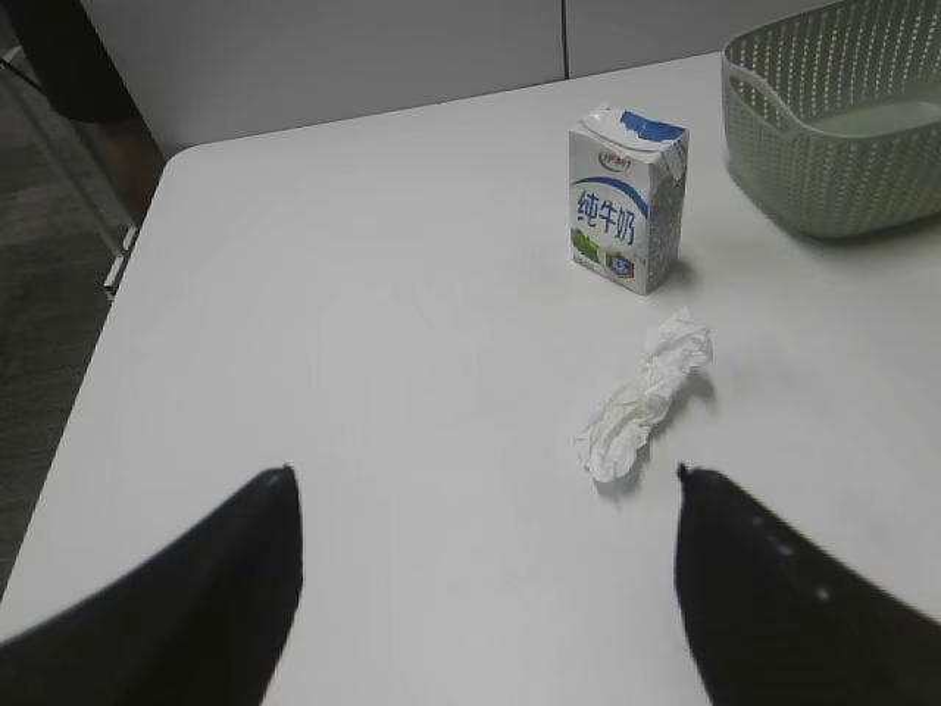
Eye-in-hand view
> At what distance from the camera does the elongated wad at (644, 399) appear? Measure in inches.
The range from the camera to the elongated wad at (644, 399) is 15.3 in.
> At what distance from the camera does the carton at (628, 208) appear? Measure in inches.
The range from the camera to the carton at (628, 208) is 16.8 in.
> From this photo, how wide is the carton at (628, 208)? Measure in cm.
The carton at (628, 208) is approximately 6.9 cm in width.
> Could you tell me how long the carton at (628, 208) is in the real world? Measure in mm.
The span of the carton at (628, 208) along its longest direction is 109 mm.
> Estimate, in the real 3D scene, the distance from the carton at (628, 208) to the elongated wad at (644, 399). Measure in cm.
The vector from the carton at (628, 208) to the elongated wad at (644, 399) has a length of 11.6 cm.
